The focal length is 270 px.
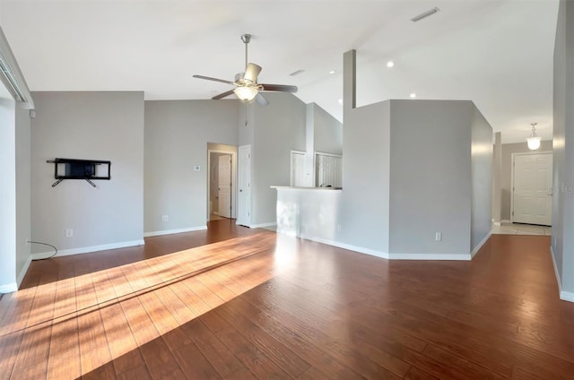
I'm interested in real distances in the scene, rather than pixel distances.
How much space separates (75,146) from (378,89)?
5970mm

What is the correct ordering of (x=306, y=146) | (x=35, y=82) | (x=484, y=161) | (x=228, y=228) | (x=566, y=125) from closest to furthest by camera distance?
(x=566, y=125), (x=35, y=82), (x=484, y=161), (x=228, y=228), (x=306, y=146)

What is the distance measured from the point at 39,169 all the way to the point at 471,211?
21.3 ft

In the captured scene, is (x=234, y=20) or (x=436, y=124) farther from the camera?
(x=436, y=124)

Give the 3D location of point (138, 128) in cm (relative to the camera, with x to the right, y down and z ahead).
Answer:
(-262, -108, 480)

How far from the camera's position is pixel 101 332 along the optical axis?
7.04 feet

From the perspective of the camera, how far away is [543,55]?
4176mm

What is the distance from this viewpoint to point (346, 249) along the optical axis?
15.7ft

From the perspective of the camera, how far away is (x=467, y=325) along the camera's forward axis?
2.27 m

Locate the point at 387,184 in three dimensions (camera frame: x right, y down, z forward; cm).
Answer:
(157, -9, 424)

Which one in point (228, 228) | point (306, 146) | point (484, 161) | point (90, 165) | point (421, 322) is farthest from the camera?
point (306, 146)

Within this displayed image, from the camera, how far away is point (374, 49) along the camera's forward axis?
15.4 ft

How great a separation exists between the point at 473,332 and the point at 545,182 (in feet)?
26.1

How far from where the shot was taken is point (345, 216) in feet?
15.9

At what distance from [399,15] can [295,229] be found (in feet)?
13.5

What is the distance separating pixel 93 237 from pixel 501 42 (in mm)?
7014

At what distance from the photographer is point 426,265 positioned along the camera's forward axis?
154 inches

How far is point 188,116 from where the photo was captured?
6250 mm

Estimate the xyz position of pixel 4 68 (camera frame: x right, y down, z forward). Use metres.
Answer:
(-2.27, -0.98, 2.19)

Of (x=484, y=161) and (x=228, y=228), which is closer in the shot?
(x=484, y=161)

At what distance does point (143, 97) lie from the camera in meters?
4.82

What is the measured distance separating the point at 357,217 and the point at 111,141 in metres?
4.34

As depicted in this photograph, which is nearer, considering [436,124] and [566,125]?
[566,125]
